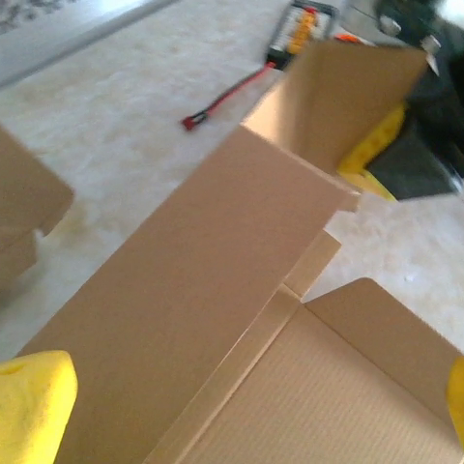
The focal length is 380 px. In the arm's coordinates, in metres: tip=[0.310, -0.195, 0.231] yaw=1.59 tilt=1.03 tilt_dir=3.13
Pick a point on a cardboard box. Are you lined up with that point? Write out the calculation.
Cardboard box: at (204, 362)
Going straight down, the gripper lands at: (242, 442)
Error right in the image: about -0.016 m
Error up in the image: about 0.009 m
Image right, in the arm's axes = (cos(yaw), sin(yaw)) = (cos(1.59), sin(1.59)) = (-0.019, 1.000)
Image up, in the arm's axes = (-sin(yaw), cos(yaw)) = (-1.000, -0.019)
Move = error right * image right + error up * image up = -0.016 * (-0.019, 1.000) + 0.009 * (-1.000, -0.019) = (-0.009, -0.016) m
Target = tip + move = (0.310, -0.195) + (-0.009, -0.016) = (0.301, -0.211) m
Distance to move = sqrt((-0.009)^2 + (-0.016)^2) = 0.018 m
Lined up (within 0.02 m)? 0.018 < 0.02, so yes
